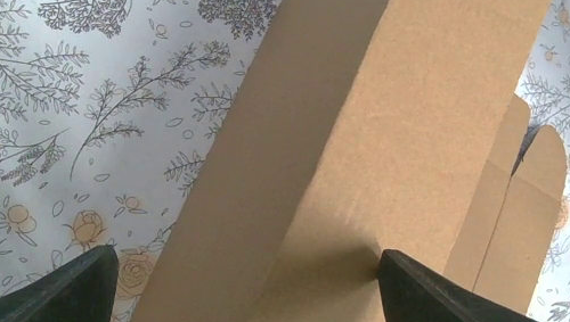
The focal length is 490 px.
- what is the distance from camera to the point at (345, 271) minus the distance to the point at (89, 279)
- 2.5 cm
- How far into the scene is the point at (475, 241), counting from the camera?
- 39.8 cm
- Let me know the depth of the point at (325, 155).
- 14.3 cm
